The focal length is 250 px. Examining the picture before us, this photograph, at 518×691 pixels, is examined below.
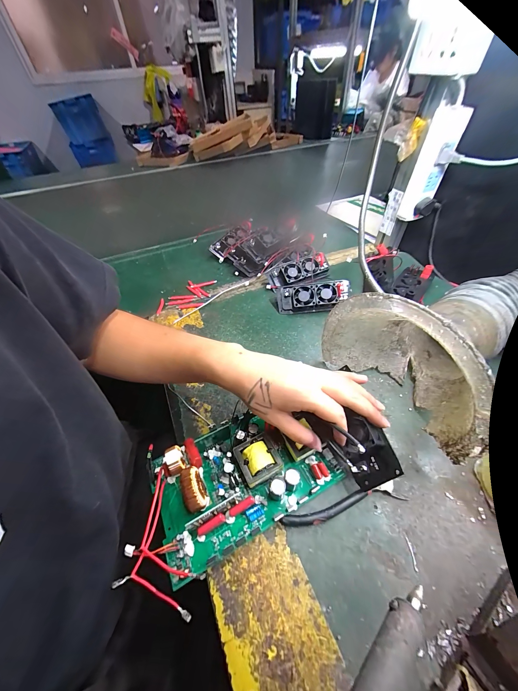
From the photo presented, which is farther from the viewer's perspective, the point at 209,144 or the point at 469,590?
the point at 209,144

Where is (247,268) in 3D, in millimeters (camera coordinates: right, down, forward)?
(-26, -174, 563)

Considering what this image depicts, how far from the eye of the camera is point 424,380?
0.366 m

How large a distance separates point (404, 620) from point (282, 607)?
0.124 meters

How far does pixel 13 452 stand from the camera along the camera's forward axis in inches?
7.00

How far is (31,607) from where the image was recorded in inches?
7.83

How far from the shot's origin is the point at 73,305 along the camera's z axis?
0.260 meters

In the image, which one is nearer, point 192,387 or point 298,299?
point 192,387

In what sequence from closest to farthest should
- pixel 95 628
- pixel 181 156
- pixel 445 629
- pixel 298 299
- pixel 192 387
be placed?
1. pixel 445 629
2. pixel 95 628
3. pixel 192 387
4. pixel 298 299
5. pixel 181 156

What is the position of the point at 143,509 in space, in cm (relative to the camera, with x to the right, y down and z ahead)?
(-14.9, 21.2, 32.0)

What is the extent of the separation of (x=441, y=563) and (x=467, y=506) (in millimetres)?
70

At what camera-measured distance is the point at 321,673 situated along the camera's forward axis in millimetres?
205

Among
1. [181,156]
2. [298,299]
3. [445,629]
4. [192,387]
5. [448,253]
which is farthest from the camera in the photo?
[181,156]

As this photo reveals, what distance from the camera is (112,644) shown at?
0.874 ft

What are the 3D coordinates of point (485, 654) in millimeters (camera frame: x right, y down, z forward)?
(172, 234, 188)

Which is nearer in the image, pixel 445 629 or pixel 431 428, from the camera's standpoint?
pixel 445 629

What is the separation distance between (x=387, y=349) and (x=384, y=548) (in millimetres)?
253

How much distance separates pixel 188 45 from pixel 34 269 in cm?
178.9

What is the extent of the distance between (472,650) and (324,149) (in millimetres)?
2033

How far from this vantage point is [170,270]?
0.602 m

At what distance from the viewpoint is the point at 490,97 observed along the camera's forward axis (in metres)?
0.381

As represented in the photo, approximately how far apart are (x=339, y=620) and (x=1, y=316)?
377mm

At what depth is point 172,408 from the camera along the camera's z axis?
36.3cm
